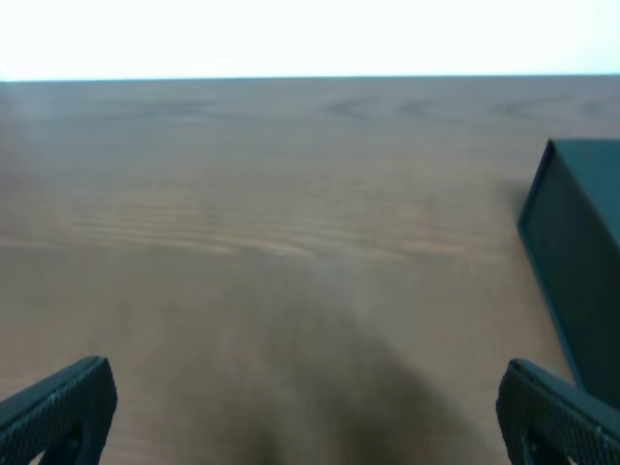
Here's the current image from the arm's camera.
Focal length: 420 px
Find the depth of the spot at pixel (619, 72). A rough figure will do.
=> The spot at pixel (619, 72) sits about 22 inches away.
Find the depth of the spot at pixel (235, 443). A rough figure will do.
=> The spot at pixel (235, 443) sits about 9 inches away.
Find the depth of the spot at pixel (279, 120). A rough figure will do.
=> The spot at pixel (279, 120) sits about 20 inches away.
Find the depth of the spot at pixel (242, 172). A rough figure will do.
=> The spot at pixel (242, 172) sits about 16 inches away.
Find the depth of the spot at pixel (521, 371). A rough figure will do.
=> The spot at pixel (521, 371) sits about 3 inches away.
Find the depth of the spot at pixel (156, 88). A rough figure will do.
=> The spot at pixel (156, 88) sits about 23 inches away.
